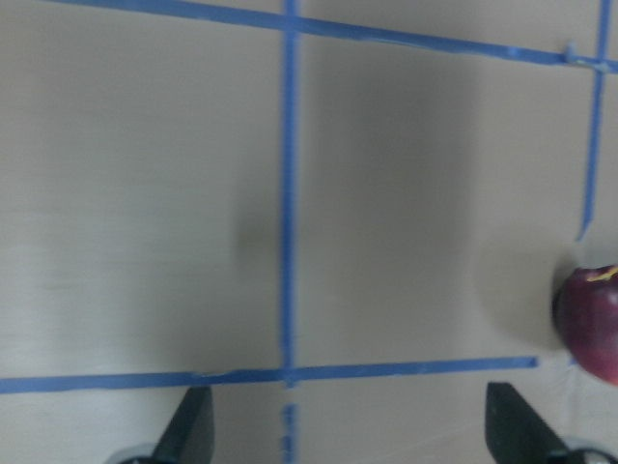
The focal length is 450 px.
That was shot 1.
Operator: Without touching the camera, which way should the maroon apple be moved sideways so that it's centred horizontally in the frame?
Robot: Left
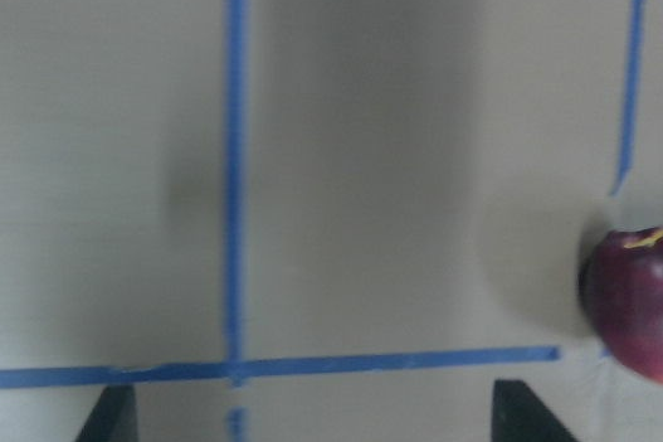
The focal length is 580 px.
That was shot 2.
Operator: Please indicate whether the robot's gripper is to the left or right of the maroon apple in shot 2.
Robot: Left
